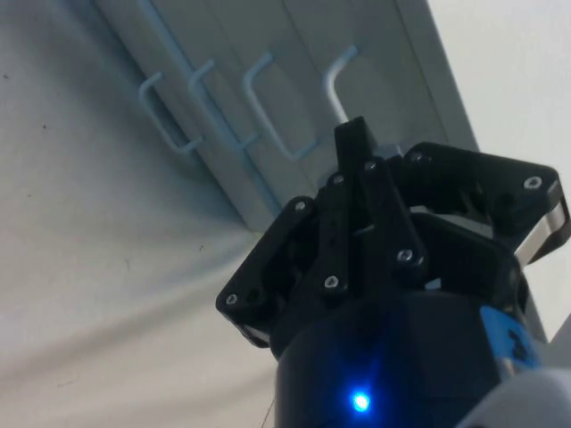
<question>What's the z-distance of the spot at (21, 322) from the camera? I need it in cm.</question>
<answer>47.4 cm</answer>
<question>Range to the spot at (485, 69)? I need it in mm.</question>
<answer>250 mm</answer>
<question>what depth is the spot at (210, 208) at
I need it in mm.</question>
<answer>563 mm</answer>
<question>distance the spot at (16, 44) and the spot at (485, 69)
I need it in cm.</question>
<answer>36.6 cm</answer>
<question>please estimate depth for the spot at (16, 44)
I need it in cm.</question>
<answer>43.7 cm</answer>
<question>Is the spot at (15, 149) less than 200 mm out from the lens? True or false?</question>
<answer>False</answer>
